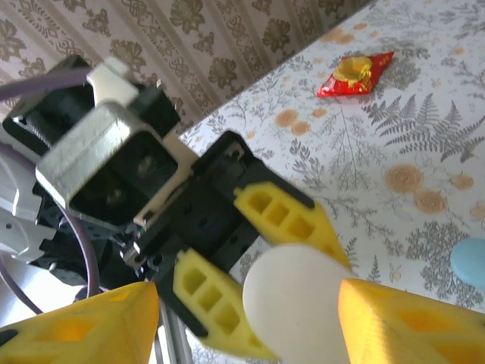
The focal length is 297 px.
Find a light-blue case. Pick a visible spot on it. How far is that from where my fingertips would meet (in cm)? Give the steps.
Where the fingertips would meet: pixel (248, 294), depth ≈ 9.3 cm
Light-blue case: pixel (470, 258), depth ≈ 25.3 cm
Forward = object depth - fingertip depth = 25.3 - 9.3 = 16.0 cm
Right of the fingertips ≈ 19.4 cm
Down from the fingertips ≈ 3.1 cm
Total distance = √(forward² + right² + down²) = √(16.0² + 19.4² + 3.1²) = 25.3 cm
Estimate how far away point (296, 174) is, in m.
0.42
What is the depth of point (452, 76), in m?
0.40
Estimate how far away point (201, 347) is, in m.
0.34
